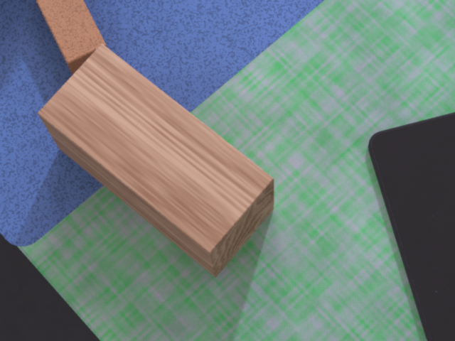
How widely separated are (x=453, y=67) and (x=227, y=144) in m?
0.186

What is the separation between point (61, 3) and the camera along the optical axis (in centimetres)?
76.0

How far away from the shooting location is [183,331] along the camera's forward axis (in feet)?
2.365

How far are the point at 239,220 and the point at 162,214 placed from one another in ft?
0.151

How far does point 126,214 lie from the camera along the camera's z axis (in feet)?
2.444

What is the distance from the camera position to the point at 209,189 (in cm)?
67.1

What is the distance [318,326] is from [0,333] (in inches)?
32.37

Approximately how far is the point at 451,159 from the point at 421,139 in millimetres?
23

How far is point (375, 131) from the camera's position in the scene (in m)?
0.755

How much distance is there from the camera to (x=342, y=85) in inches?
30.12

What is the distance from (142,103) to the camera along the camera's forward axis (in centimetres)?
68.8

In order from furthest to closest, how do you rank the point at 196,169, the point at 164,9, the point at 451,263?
the point at 164,9 > the point at 451,263 > the point at 196,169

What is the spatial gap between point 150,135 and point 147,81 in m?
0.035

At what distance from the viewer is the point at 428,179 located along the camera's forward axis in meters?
0.735

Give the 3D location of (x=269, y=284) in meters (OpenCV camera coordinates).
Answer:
(0.028, 0.074, 0.727)

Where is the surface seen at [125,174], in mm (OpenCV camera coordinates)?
(-62, 2, 676)

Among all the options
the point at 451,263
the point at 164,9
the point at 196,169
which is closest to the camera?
the point at 196,169

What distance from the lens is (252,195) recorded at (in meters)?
0.669

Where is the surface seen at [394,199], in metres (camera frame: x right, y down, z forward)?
(0.109, 0.019, 0.732)

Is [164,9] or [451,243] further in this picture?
[164,9]

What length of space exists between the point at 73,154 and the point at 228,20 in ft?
0.487
